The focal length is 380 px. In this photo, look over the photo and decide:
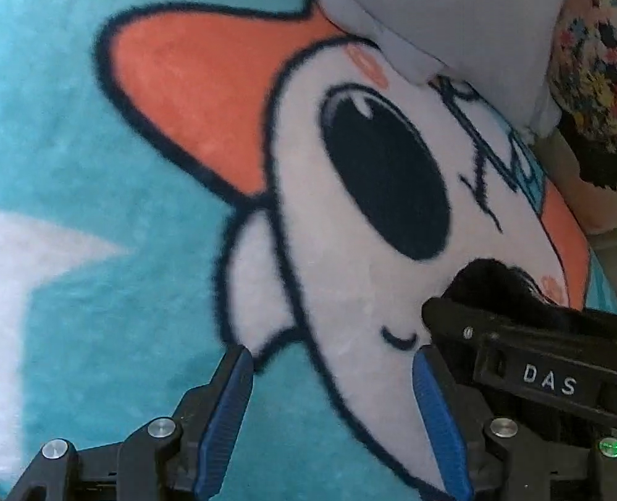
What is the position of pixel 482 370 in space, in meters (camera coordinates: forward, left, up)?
(0.122, -0.062, -0.043)

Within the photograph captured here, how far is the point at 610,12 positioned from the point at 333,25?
0.21 meters

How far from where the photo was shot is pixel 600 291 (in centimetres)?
37.9

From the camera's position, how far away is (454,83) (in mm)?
272

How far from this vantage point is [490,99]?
0.28 meters

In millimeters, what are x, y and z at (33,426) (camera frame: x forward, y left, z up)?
(87, 88, -55)

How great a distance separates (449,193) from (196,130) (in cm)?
16.1

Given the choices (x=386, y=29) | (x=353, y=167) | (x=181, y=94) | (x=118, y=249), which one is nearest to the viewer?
(x=118, y=249)

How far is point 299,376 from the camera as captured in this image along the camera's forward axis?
14.3 cm

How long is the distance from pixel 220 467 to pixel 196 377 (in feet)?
0.17

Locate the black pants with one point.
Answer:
(496, 281)

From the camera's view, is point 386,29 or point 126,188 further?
point 386,29

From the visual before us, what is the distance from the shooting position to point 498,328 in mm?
128

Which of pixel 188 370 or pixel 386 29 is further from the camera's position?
pixel 386 29

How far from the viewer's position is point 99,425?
0.326 feet

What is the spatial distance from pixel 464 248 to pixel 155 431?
8.05 inches

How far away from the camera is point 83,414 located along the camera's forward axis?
98 millimetres

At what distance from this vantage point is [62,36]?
114mm
